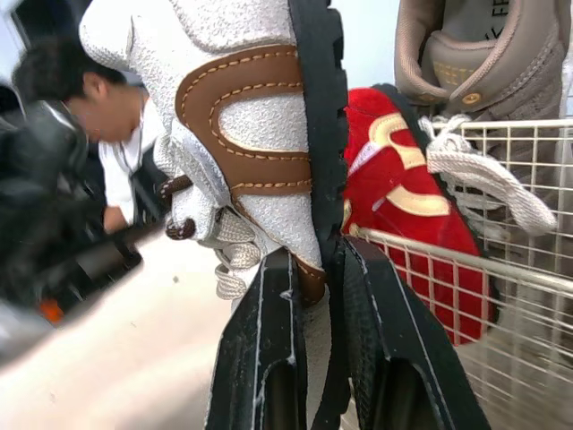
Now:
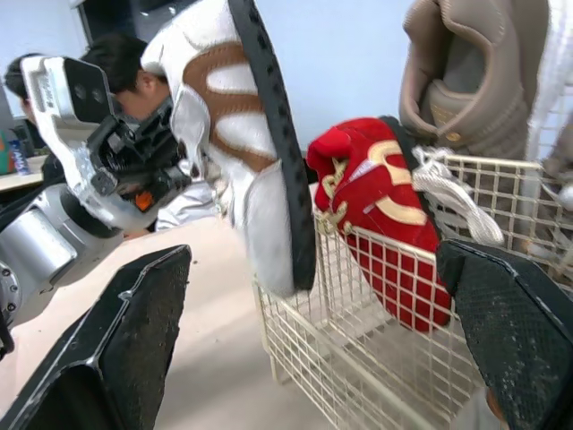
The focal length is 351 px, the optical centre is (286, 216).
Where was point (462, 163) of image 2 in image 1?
[485, 131]
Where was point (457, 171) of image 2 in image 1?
[477, 142]
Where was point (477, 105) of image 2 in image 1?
[502, 54]
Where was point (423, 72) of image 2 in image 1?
[421, 22]
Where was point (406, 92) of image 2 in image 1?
[402, 51]
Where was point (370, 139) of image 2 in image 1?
[368, 115]
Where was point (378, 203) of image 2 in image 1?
[389, 196]
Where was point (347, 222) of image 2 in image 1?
[353, 225]
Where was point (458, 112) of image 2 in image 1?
[477, 66]
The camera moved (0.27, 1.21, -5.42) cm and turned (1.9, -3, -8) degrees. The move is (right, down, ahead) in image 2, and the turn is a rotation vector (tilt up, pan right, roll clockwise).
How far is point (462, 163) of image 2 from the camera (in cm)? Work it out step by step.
Same point in image 1: (485, 131)
Lens distortion: small
Without the rotation = (485, 131) rotated by (-1.9, 3, 8) degrees = (518, 171)
Parallax in x = 518 − 462 = 56 px
Pixels from centre = 518 − 286 = 232 px
Depth = (focal length × move right − pixels from centre × move ahead) / parallax = (351 × 0.27 − 232 × (-5.42)) / 56 = (94.77 − (-1257.44)) / 56 = 1352.21 / 56 = 24.1 cm
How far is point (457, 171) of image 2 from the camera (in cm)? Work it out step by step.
Same point in image 1: (477, 142)
Lens distortion: small
Without the rotation = (477, 142) rotated by (-1.9, 3, 8) degrees = (508, 181)
Parallax in x = 508 − 457 = 51 px
Pixels from centre = 508 − 286 = 222 px
Depth = (focal length × move right − pixels from centre × move ahead) / parallax = (351 × 0.27 − 222 × (-5.42)) / 51 = (94.77 − (-1203.24)) / 51 = 1298.01 / 51 = 25.5 cm
